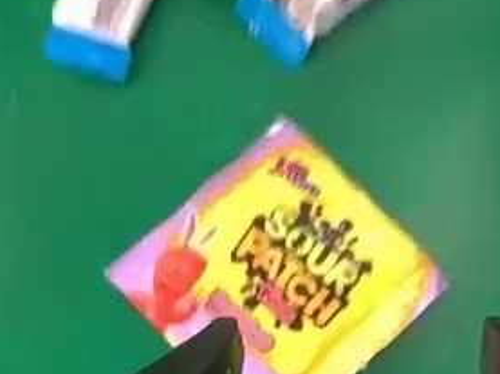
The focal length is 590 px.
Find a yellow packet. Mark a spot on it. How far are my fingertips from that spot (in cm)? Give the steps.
Where the fingertips would meet: at (370, 348), depth ≈ 11.0 cm
Yellow packet: at (275, 275), depth ≈ 18.3 cm
Forward = object depth - fingertip depth = 18.3 - 11.0 = 7.3 cm
Right of the fingertips ≈ -2.3 cm
Down from the fingertips ≈ -1.0 cm
Straight-line distance = sqrt(forward^2 + right^2 + down^2) = sqrt(7.3^2 + (-2.3)^2 + (-1.0)^2) = 7.7 cm
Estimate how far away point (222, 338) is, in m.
0.09
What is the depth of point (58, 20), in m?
0.21
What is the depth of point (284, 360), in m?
0.18
